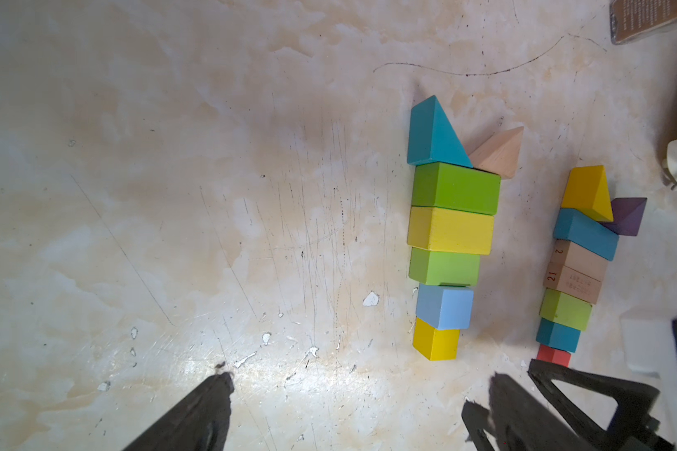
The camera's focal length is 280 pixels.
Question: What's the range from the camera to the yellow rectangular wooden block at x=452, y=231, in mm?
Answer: 204 millimeters

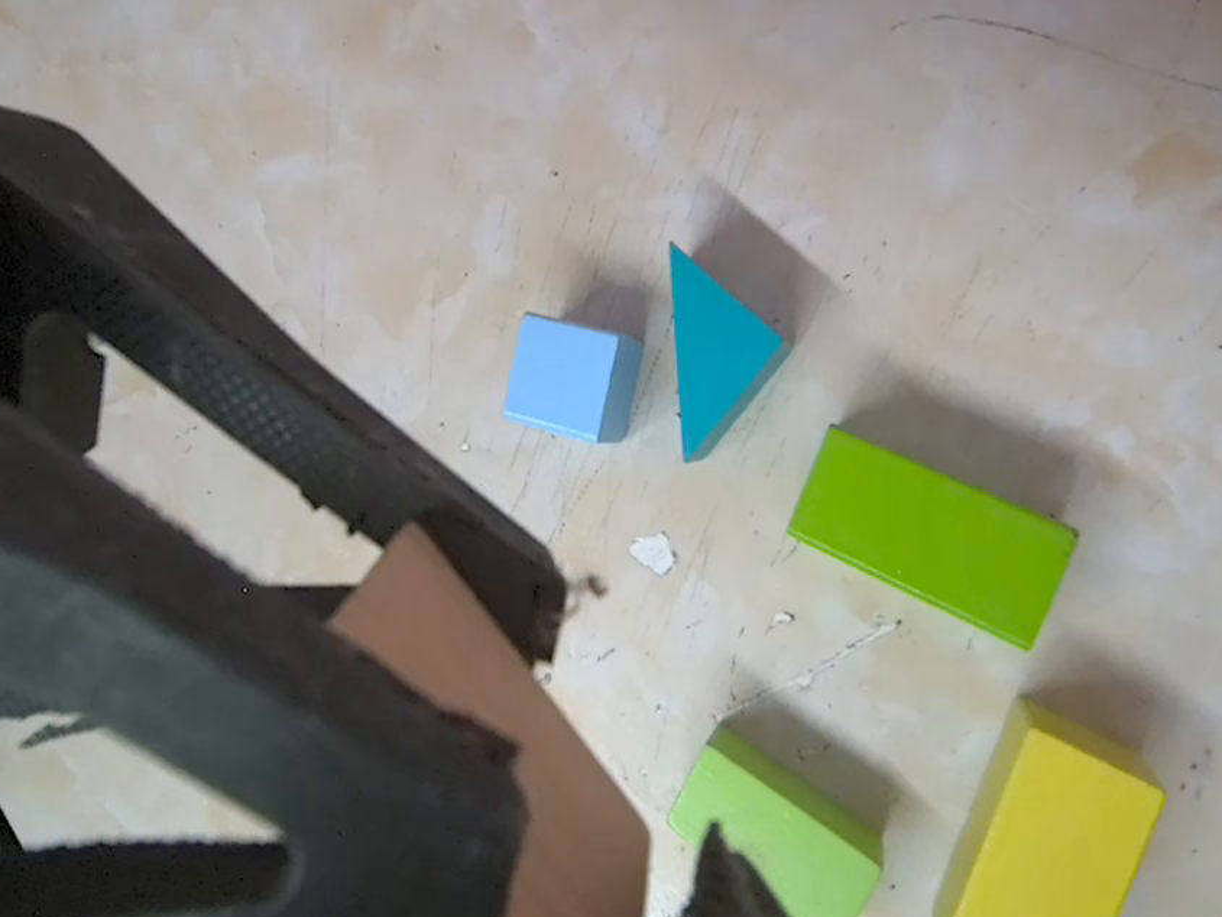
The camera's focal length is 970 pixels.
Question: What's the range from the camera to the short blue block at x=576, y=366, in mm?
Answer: 277 millimeters

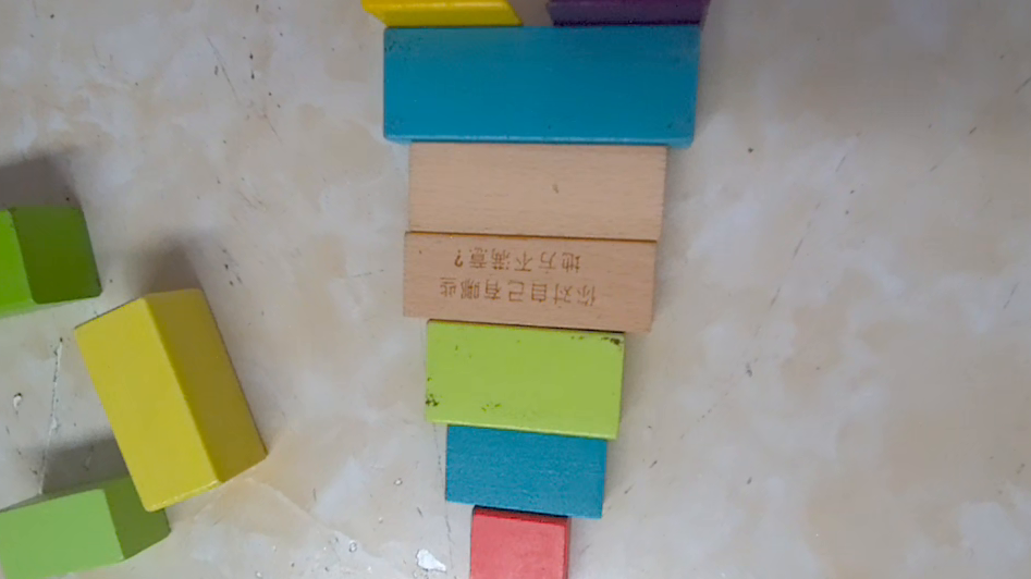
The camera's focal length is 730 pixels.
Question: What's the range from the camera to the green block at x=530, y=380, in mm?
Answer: 220 millimeters

